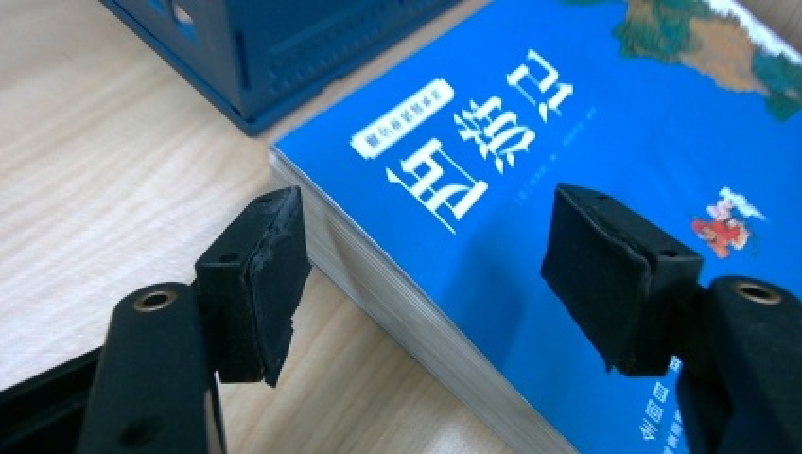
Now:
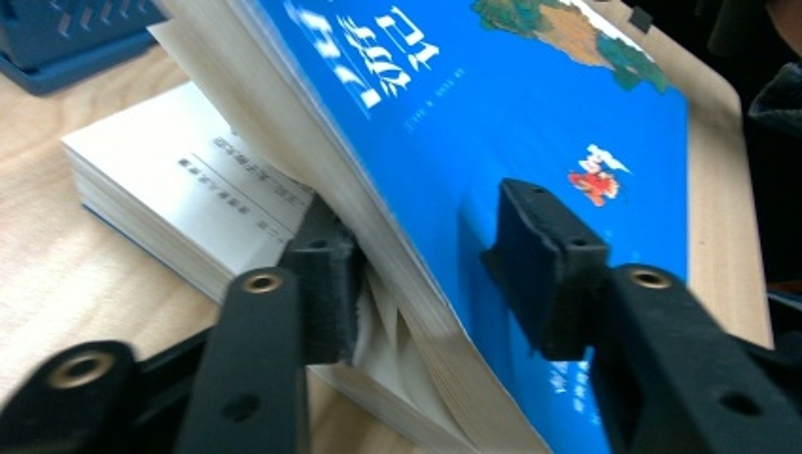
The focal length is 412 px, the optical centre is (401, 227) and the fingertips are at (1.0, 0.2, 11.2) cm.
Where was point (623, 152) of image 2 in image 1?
[761, 197]
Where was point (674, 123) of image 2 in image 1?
out of view
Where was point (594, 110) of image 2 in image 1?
[737, 147]
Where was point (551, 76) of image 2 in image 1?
[690, 111]
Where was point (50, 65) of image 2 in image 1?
[262, 114]
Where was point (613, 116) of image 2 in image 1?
[760, 152]
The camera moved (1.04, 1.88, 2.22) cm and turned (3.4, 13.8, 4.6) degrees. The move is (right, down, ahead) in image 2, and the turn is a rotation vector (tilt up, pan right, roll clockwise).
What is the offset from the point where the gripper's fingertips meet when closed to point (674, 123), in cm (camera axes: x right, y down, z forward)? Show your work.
In image 1: out of view, so can't triangulate
Estimated depth ≈ 21.6 cm
Right of the camera ≈ 14.5 cm
Down from the camera ≈ -5.5 cm
From the fingertips = (right, down, depth) - fingertips = (14.5, -5.5, 21.6) - (1.0, 0.2, 11.2) = (13.5, -5.7, 10.4) cm
Would closing now pinch that exact spot? no
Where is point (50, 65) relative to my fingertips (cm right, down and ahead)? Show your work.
In image 1: (262, 114)
Lens distortion: small
Without the rotation = (262, 114) rotated by (-3.4, -13.8, -4.6) degrees = (133, 145)
Shift in x = 133 - 50 = 83 px
Pixels from centre = 133 - 401 = -268 px
Depth = (focal length · move right - pixels from centre · move ahead) / shift = (412 · 1.04 - (-268) · 2.22) / 83 = (428.48 - (-594.96)) / 83 = 1023.44 / 83 = 12.3 cm
Right of the camera = (x - centre x) · depth / focal length = (50 - 401) · 12.3 / 412 = -10.5 cm
Down from the camera = (y - centre y) · depth / focal length = (65 - 227) · 12.3 / 412 = -4.8 cm
From the fingertips = (right, down, depth) - fingertips = (-10.5, -4.8, 12.3) - (1.0, 0.2, 11.2) = (-11.5, -5.0, 1.1) cm
Would closing now pinch that exact spot? no
